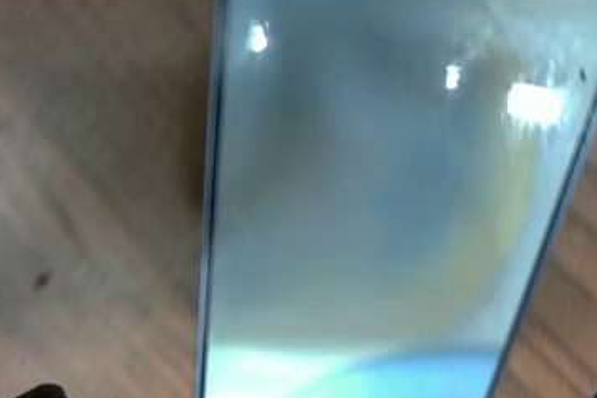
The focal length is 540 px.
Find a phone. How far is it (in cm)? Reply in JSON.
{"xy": [422, 42], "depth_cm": 10.1}
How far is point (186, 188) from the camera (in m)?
0.121
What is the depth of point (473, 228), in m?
0.117
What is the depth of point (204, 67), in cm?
11.0
